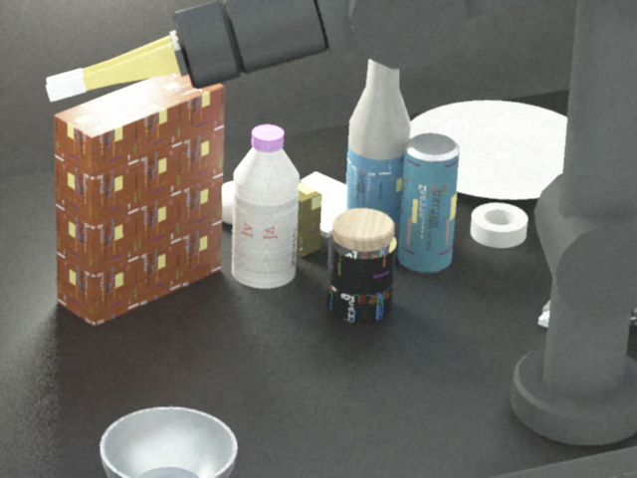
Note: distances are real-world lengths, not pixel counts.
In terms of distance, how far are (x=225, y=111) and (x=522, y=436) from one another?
61.7cm

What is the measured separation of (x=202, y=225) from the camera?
243.1cm

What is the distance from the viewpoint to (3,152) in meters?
2.630

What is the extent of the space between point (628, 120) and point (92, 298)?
560 mm

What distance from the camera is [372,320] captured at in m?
2.400

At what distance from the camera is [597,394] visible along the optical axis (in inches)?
88.51

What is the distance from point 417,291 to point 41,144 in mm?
453

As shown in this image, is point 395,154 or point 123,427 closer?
point 123,427

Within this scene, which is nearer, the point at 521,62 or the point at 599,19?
the point at 599,19

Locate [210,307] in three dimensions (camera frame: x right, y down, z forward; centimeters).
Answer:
(-10.3, 6.5, 242.0)

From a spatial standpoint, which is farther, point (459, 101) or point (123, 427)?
point (459, 101)

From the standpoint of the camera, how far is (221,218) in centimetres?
244.6

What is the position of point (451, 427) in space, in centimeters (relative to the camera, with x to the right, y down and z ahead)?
(11.9, 16.9, 226.5)

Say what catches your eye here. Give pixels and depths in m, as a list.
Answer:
- jar [360,266]: 2.366 m
- bottle [378,146]: 2.438 m

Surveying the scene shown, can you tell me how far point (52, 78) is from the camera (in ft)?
6.836

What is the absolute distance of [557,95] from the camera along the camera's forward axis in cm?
282.2

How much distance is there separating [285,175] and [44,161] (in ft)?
1.177

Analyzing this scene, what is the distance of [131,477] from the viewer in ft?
7.121
